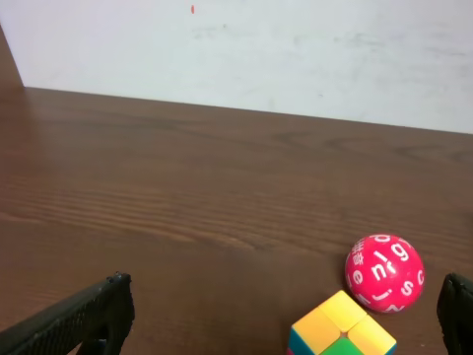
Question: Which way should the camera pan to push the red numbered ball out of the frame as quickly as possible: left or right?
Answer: left

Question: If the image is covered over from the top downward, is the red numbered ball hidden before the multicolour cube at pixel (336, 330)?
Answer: yes

